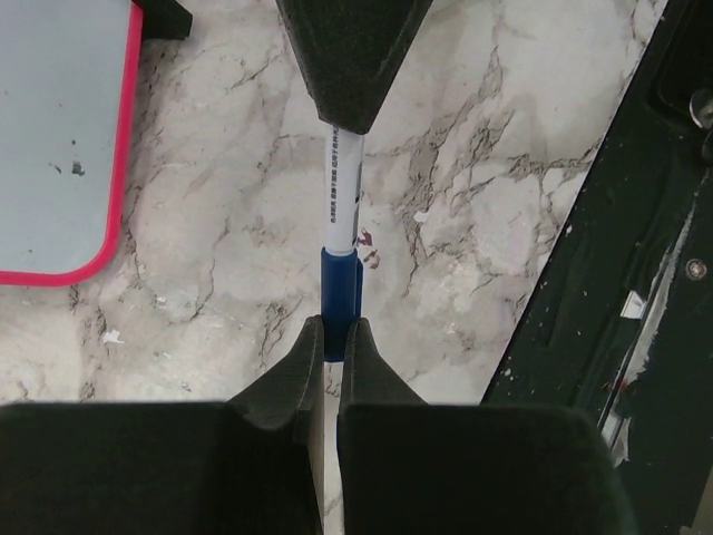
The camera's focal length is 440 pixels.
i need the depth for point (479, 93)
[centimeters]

Point (479, 93) sits about 25.0 cm away.

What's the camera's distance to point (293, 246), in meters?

0.225 m, roughly.

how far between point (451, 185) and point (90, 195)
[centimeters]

Somewhere around 17.8 cm.

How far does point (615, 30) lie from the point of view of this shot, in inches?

About 10.5 in.

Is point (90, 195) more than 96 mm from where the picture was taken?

Yes.

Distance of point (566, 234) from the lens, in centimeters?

24.3 cm or so.

